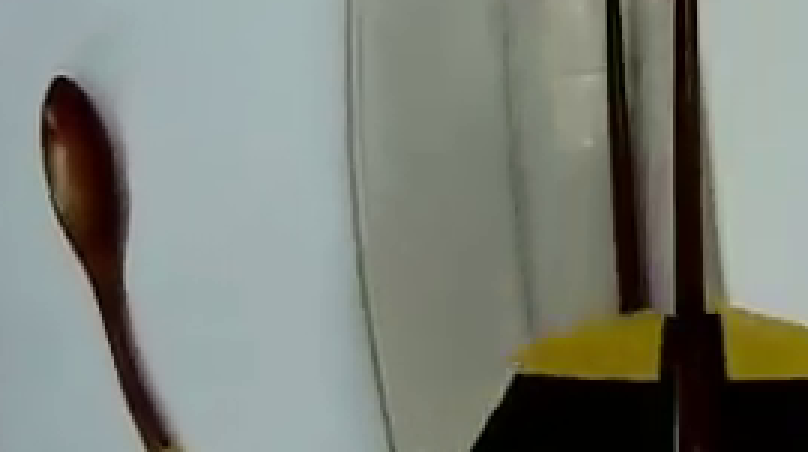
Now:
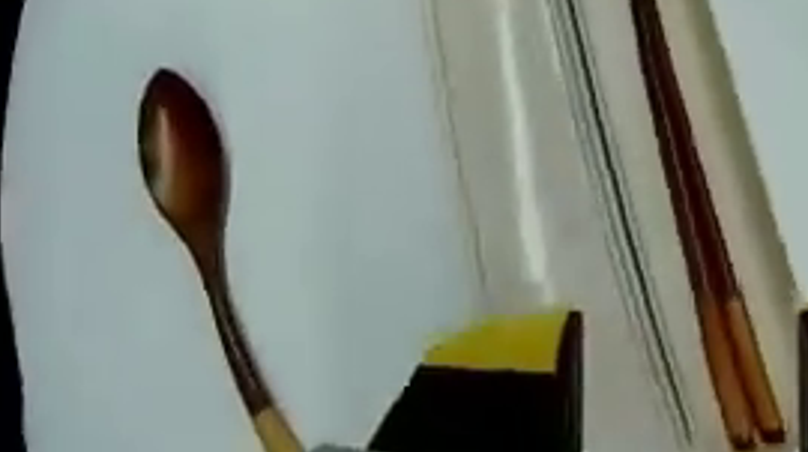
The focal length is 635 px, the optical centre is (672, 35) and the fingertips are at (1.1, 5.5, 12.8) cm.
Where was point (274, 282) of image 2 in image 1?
[170, 313]
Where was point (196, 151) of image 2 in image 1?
[89, 169]
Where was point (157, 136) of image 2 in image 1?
[54, 144]
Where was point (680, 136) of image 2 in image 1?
[626, 188]
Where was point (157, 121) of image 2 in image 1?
[54, 129]
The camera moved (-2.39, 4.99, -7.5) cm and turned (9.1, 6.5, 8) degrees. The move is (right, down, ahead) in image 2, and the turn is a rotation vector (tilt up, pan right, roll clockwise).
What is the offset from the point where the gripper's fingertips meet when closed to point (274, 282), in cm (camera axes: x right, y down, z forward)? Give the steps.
Same point in image 1: (170, 313)
Lens distortion: too large to triangulate
Depth ~ 18.5 cm
Right of the camera ~ -14.6 cm
Down from the camera ~ 9.0 cm
From the fingertips = (right, down, depth) - fingertips = (-14.6, 9.0, 18.5) - (1.1, 5.5, 12.8) = (-15.7, 3.5, 5.7) cm
Between the fingers? no
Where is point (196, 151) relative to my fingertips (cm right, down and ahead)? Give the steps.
Same point in image 1: (89, 169)
Lens distortion: too large to triangulate
Depth ~ 18.3 cm
Right of the camera ~ -17.7 cm
Down from the camera ~ 4.3 cm
From the fingertips = (right, down, depth) - fingertips = (-17.7, 4.3, 18.3) - (1.1, 5.5, 12.8) = (-18.8, -1.2, 5.5) cm
Between the fingers? no
